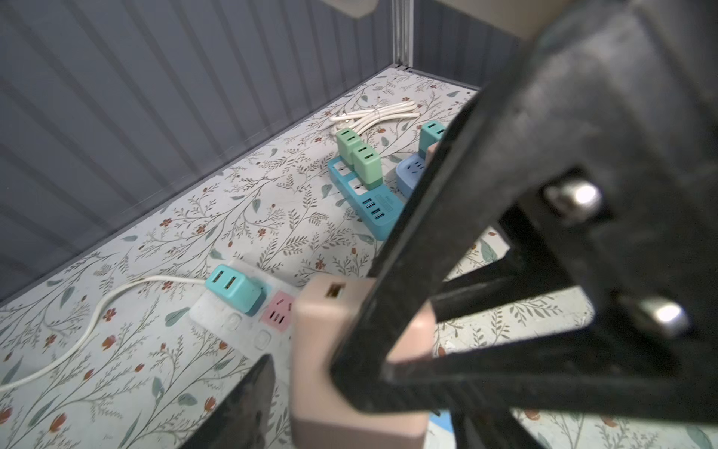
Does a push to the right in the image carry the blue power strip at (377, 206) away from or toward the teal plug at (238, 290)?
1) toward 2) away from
2

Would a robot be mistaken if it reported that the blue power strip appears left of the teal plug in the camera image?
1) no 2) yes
2

